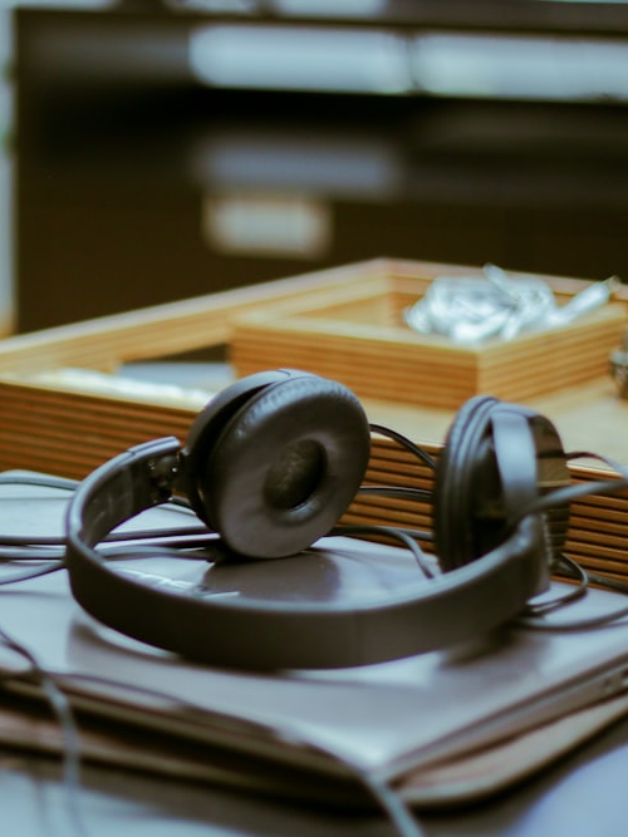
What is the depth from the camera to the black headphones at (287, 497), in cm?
138.0
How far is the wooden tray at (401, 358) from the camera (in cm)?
171.1
